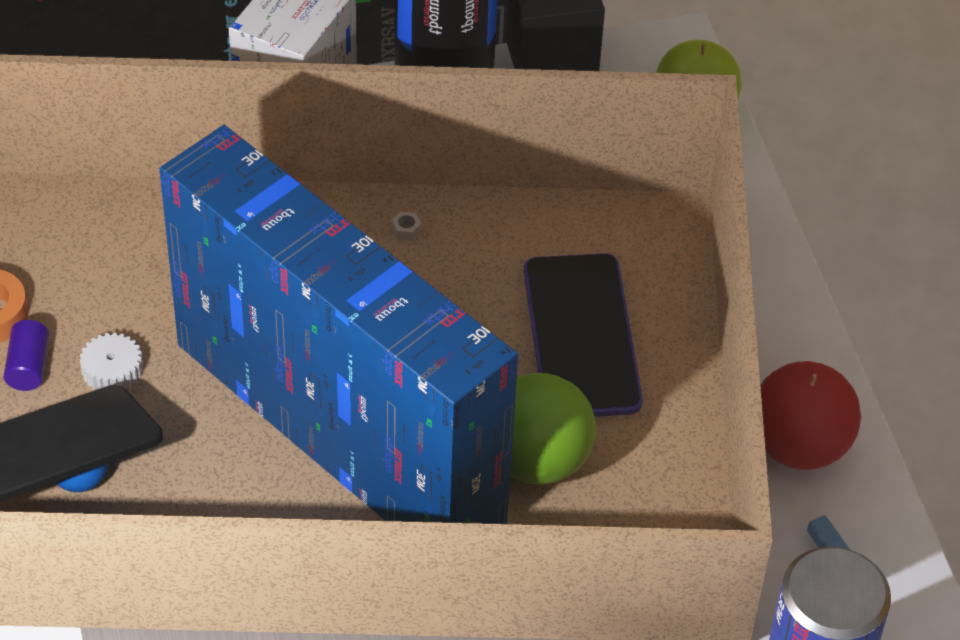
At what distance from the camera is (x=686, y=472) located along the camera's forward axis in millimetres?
1672

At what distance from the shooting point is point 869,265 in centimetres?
295.4

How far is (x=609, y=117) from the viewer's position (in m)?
1.775

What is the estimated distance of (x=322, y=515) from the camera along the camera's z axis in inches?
64.60

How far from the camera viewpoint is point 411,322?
59.38 inches

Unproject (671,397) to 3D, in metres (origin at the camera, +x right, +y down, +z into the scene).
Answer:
(0.134, 0.054, 1.712)

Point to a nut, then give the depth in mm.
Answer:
(407, 220), 1804 mm

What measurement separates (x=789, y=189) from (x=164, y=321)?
1.432 metres

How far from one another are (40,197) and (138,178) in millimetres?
74

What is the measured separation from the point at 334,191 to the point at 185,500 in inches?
11.66

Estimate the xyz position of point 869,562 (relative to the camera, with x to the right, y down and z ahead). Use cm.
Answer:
(23.7, 14.7, 148.7)

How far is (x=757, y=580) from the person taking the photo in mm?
1532

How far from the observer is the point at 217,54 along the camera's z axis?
2.285 metres

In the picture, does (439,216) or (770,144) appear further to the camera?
(770,144)

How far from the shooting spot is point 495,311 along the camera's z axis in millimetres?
1757

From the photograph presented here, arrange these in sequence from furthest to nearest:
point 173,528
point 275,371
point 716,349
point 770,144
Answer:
point 770,144
point 716,349
point 275,371
point 173,528

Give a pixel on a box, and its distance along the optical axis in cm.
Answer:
(555, 34), 187.0 cm

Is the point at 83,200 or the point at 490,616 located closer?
the point at 490,616

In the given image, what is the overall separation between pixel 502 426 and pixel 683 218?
1.117 feet
